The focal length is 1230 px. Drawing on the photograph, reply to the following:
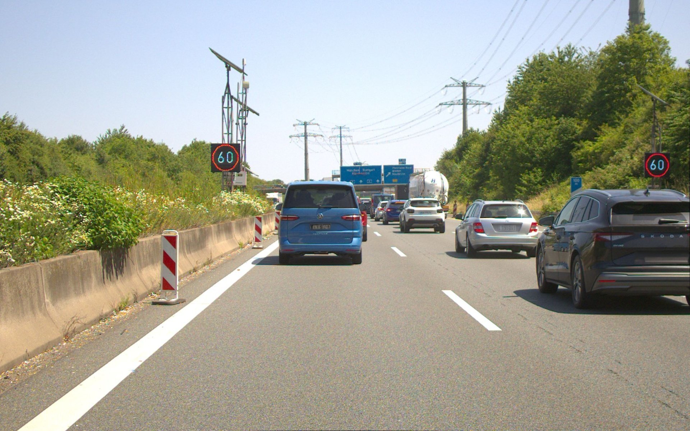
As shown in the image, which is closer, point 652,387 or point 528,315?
point 652,387

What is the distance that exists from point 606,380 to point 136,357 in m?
4.30

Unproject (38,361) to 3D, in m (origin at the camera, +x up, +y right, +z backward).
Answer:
(-1.35, -2.73, -11.06)

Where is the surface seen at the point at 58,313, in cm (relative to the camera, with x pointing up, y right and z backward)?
(-103, -289, -1253)

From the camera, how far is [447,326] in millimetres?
14501

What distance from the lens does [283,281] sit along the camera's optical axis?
21986 millimetres

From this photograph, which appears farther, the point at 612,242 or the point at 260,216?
the point at 260,216

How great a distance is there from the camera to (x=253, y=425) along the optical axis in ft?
26.8

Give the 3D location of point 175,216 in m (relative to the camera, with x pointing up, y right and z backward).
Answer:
(-0.10, -3.16, -23.23)

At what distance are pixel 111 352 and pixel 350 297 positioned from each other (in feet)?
23.2

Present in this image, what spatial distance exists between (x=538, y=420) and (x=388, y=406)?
1.14 m

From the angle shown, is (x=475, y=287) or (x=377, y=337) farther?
(x=475, y=287)

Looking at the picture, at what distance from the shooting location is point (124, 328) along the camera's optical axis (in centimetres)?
1411

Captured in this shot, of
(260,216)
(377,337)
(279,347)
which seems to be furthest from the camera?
(260,216)

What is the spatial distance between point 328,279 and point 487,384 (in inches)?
490

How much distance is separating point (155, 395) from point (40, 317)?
304 cm

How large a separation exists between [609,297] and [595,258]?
22.2 inches

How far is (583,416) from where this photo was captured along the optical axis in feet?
28.6

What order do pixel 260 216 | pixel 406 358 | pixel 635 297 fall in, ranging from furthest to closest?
pixel 260 216
pixel 635 297
pixel 406 358

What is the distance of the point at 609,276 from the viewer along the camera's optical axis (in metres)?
15.5

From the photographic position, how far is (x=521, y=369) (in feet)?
35.4

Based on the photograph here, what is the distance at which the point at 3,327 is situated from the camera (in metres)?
10.7

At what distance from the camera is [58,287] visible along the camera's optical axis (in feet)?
41.8
